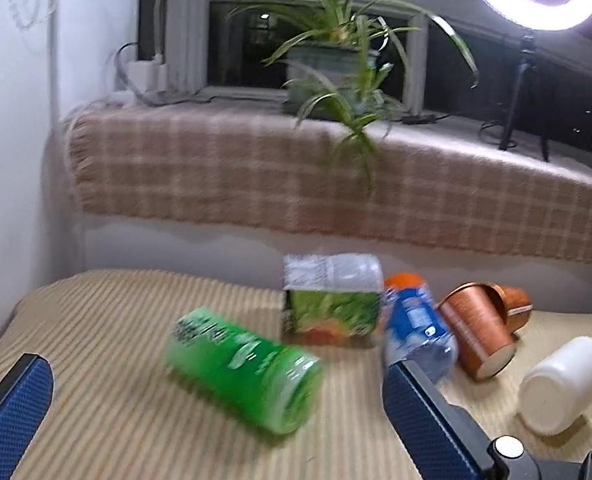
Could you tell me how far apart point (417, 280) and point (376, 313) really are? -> ~7.0 cm
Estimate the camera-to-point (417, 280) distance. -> ~40.8 cm
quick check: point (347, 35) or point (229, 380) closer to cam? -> Point (229, 380)
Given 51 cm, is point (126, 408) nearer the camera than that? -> Yep
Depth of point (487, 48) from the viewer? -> ~110.8 cm
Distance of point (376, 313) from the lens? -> ~36.9 cm
